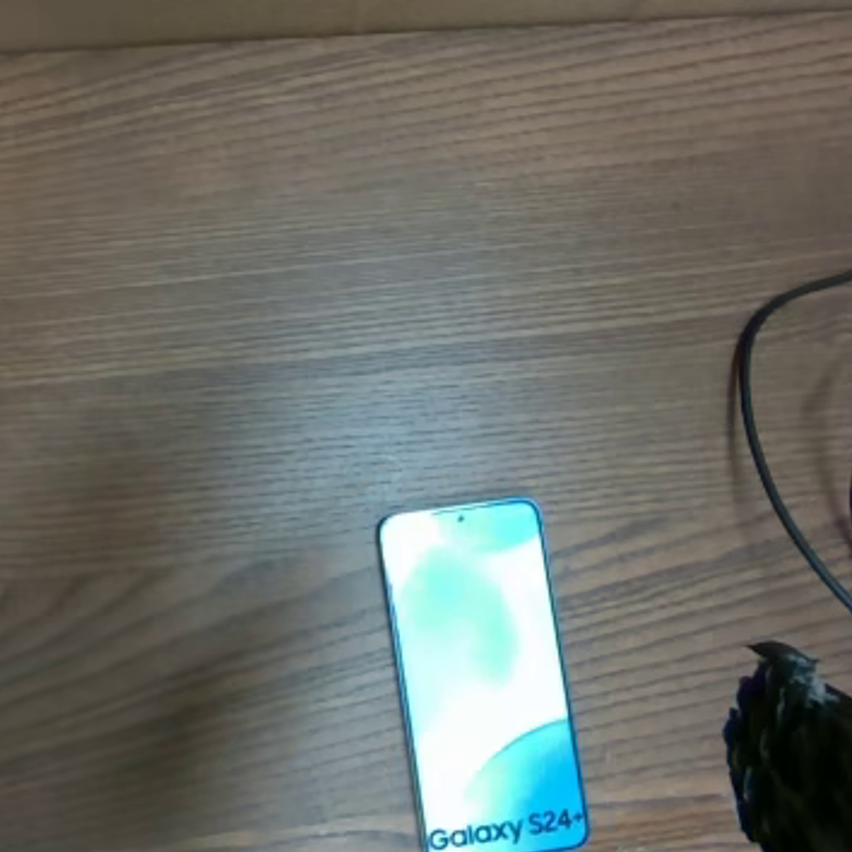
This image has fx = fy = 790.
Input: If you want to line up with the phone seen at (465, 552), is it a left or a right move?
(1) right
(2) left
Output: 1
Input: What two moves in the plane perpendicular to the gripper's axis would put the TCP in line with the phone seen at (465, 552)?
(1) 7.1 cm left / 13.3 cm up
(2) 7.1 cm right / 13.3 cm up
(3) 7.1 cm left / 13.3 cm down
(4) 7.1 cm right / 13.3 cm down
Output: 4
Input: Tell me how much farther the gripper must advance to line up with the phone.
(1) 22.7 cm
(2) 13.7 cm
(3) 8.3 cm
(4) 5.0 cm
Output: 1
